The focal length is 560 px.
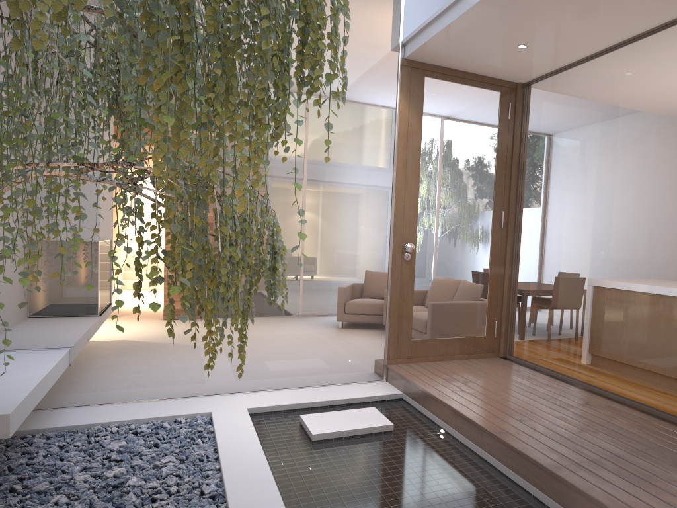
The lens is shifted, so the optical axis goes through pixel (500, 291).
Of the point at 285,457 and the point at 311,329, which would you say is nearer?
the point at 285,457

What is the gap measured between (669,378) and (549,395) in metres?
0.84

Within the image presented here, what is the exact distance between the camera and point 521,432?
308cm

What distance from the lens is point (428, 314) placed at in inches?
187

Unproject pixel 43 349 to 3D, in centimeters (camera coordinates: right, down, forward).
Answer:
(-281, 36, 347)

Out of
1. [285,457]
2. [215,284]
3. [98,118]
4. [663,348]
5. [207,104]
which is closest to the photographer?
[207,104]

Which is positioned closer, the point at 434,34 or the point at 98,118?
the point at 98,118

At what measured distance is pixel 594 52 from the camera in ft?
13.4

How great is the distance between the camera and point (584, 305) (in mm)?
4172

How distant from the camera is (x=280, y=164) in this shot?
13.2ft

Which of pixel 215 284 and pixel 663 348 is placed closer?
pixel 215 284

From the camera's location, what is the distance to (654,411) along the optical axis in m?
3.53

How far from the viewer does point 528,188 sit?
4858 millimetres

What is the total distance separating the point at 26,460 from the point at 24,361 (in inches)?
26.0

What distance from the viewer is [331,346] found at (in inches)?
172

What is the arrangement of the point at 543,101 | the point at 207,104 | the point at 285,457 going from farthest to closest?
1. the point at 543,101
2. the point at 285,457
3. the point at 207,104

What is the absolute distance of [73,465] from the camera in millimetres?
2776

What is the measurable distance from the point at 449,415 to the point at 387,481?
0.79 meters

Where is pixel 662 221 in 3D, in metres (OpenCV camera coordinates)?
(1.05, -0.44, 3.51)

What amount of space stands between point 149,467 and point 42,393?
26.8 inches

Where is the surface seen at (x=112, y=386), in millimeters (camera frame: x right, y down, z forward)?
(-2513, 626, 3665)

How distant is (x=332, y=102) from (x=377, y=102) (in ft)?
1.15

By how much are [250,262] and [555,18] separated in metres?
2.46
